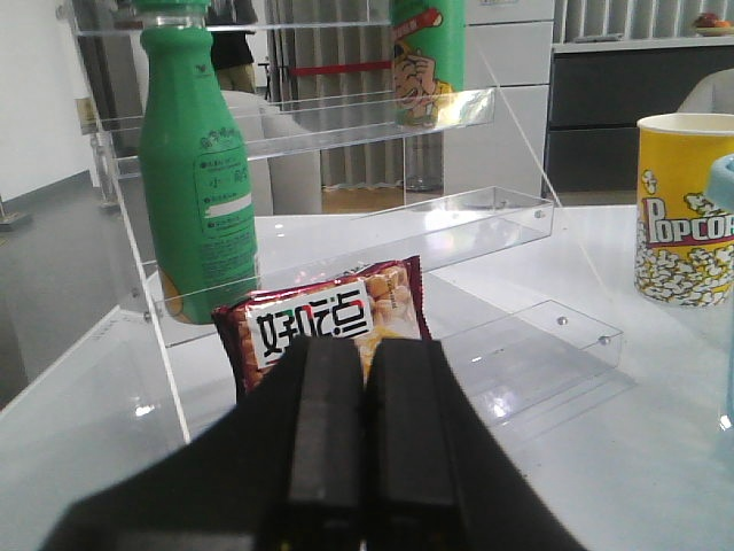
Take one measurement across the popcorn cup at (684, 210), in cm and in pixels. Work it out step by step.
Real size ~ 19.6 cm
Opposite edges: (684, 114), (684, 305)
Apparent size = 305 - 114 = 191 px
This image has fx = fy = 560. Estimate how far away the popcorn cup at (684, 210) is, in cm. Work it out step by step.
Distance from the camera = focal length * real size / apparent size = 560 * 19.6 / 191 = 57.5 cm
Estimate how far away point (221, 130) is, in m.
0.34
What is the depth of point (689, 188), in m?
0.52
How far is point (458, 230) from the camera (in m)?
0.46
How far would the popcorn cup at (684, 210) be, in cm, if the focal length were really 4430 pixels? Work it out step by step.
Distance from the camera = focal length * real size / apparent size = 4430 * 19.6 / 191 = 454.6 cm
